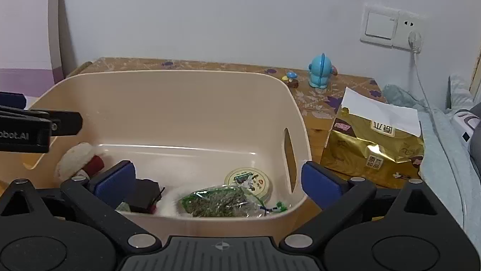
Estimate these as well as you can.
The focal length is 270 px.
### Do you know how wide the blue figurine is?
Maybe 50 millimeters.

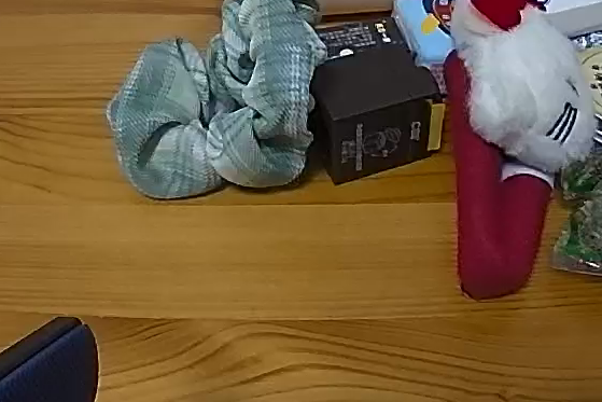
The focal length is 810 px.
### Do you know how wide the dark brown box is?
Maybe 44 millimeters.

